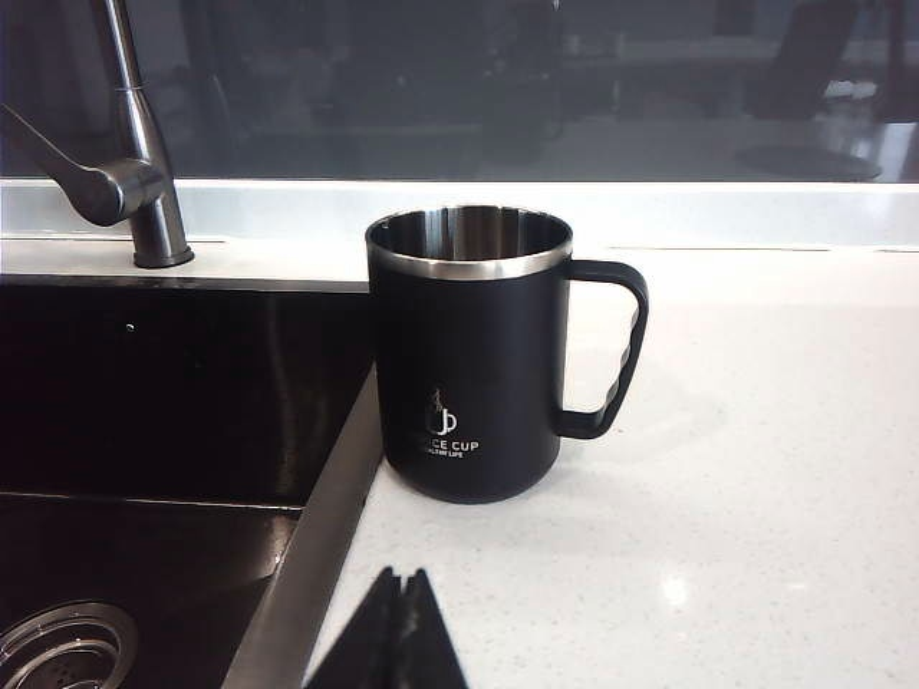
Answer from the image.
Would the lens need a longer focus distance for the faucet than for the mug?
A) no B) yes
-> B
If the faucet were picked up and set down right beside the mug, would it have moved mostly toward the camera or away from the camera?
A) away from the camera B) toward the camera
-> B
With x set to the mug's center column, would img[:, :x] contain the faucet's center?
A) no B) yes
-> B
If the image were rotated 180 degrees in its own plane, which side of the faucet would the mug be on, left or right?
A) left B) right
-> A
